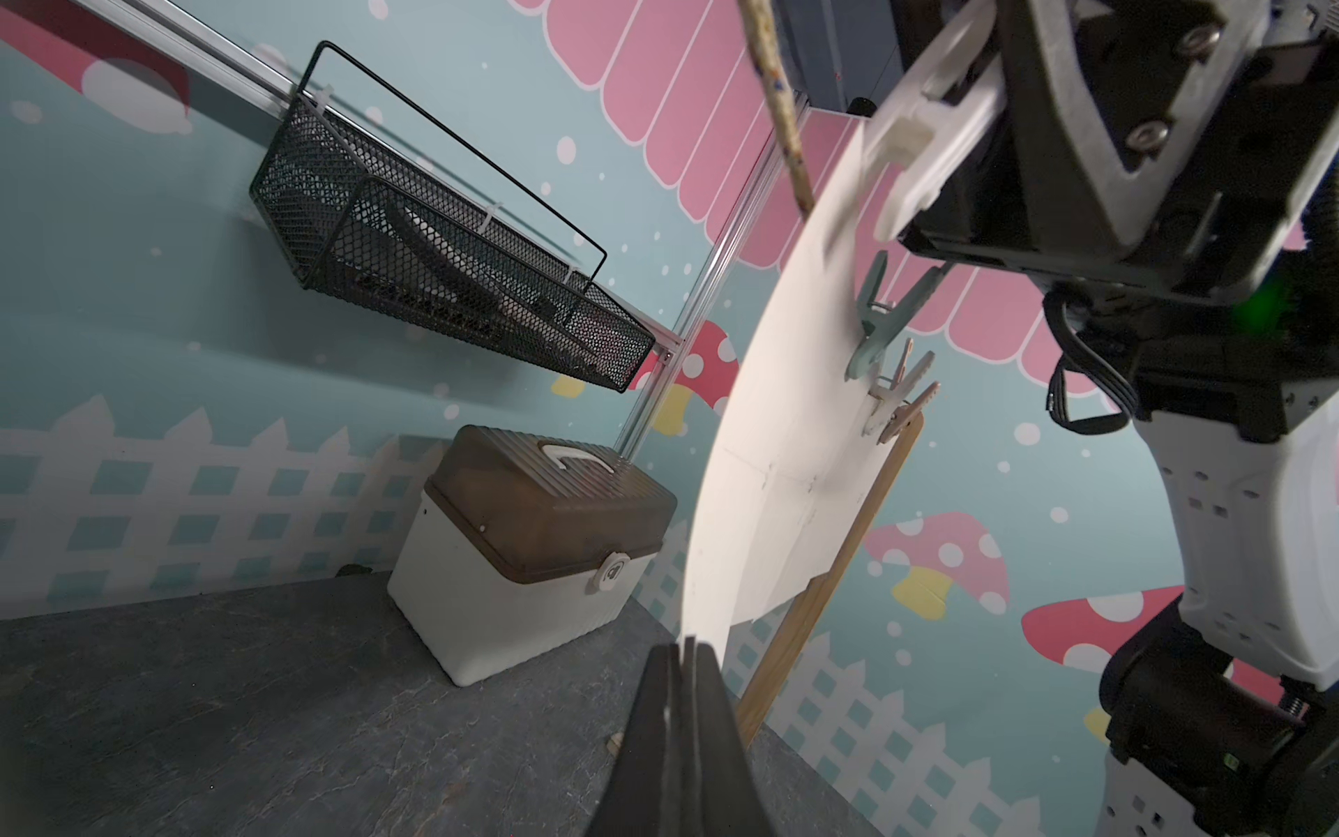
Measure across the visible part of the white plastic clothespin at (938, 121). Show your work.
True size ≈ 2.2 cm
Opposite edges: (894, 88), (972, 147)
Size in pixels = √((972 - 894)² + (147 - 88)²) = 98 px
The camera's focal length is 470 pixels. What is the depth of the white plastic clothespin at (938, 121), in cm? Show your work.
Distance from the camera = focal length × true size / size in pixels = 470 × 2.2 / 98 = 10.6 cm
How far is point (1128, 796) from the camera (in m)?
0.310
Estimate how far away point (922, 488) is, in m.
0.720
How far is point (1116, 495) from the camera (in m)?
0.615
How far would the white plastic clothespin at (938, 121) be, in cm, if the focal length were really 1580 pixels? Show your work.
Distance from the camera = focal length × true size / size in pixels = 1580 × 2.2 / 98 = 35.5 cm
